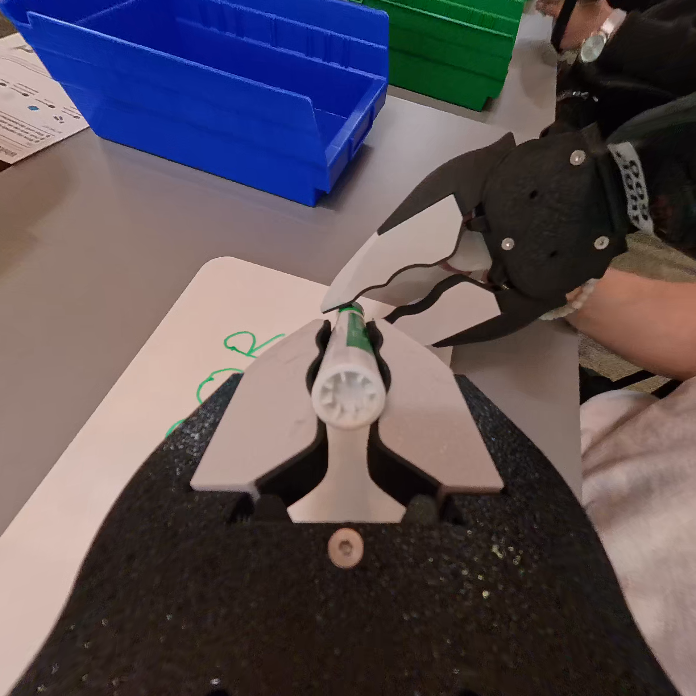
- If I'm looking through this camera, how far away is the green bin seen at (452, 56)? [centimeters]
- It's roughly 48.4 centimeters from the lens.
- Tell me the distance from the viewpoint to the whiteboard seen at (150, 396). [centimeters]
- I'd estimate 20.5 centimeters.
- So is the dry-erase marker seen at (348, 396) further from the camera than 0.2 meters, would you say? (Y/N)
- N.
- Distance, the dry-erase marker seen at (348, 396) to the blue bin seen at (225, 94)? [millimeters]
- That's roughly 286 millimeters.
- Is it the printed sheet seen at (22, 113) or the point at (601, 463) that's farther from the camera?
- The printed sheet seen at (22, 113), by depth.
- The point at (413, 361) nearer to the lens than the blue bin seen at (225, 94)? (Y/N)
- Y.
